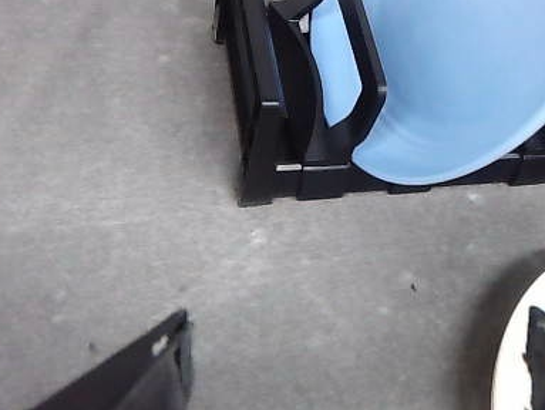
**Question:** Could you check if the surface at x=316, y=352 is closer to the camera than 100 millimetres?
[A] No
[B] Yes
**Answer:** A

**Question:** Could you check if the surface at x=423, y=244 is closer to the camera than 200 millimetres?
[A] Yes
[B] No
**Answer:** B

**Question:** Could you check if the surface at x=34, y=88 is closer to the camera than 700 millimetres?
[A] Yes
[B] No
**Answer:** A

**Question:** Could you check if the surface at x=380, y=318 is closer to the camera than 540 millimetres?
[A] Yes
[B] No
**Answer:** A

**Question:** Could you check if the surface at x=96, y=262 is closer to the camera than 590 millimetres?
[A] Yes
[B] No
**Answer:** A

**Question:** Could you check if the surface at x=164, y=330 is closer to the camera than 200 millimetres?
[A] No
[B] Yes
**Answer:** B

